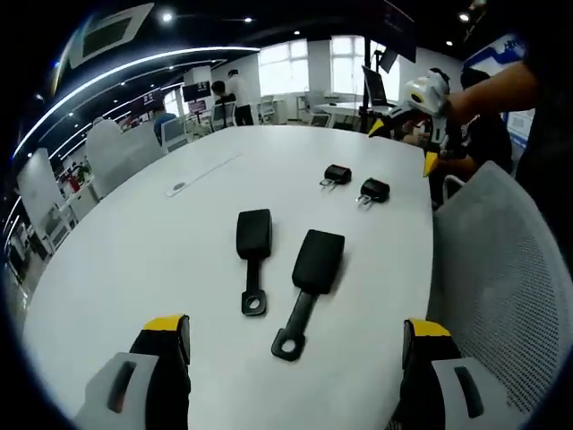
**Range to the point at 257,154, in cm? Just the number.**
55.9

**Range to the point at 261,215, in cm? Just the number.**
27.3

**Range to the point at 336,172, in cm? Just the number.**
38.0

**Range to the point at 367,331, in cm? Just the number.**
17.0

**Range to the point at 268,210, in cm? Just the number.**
28.0

